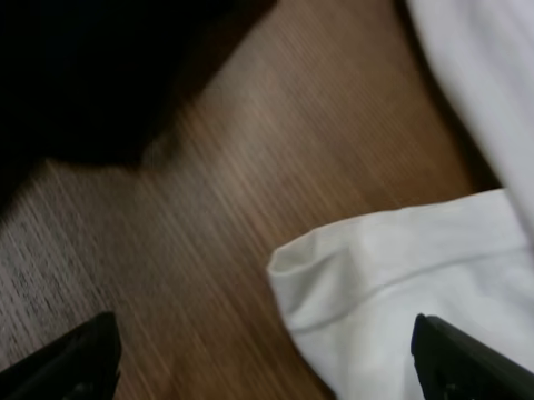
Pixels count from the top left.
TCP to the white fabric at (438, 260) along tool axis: 3.6 cm
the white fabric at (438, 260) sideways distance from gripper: 5.9 cm right
